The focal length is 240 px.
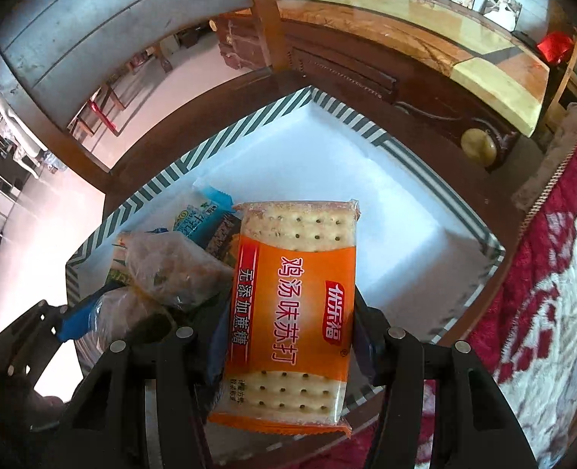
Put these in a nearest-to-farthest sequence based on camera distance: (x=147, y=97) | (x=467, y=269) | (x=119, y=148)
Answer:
(x=467, y=269) → (x=119, y=148) → (x=147, y=97)

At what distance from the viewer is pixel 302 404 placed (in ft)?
0.262

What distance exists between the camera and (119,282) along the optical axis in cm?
11.9

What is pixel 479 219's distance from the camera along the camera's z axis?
11.8cm

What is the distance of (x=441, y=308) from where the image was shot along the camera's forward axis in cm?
13.2

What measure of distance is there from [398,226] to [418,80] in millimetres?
380

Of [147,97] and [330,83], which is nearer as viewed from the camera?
[330,83]

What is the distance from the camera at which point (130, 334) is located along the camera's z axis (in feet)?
0.299

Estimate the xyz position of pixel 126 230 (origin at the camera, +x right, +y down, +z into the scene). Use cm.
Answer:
(-16.3, -0.4, 19.7)

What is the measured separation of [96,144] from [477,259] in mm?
1873

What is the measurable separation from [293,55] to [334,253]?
757mm

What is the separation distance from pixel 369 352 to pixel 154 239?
13.1cm

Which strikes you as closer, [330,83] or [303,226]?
[303,226]

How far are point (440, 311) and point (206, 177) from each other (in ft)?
0.744

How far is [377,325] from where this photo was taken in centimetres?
8.2

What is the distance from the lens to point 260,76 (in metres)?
0.289

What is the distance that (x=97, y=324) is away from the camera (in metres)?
0.092

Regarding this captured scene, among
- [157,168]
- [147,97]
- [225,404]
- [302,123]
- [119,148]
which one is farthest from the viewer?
[147,97]

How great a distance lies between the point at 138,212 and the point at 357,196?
202 mm

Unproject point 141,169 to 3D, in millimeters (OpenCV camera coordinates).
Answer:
(-190, -84, 254)

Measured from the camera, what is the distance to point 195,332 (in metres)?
0.075

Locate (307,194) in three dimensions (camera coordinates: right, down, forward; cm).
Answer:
(1.5, -3.2, 18.6)

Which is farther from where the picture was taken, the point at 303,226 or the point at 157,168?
the point at 157,168
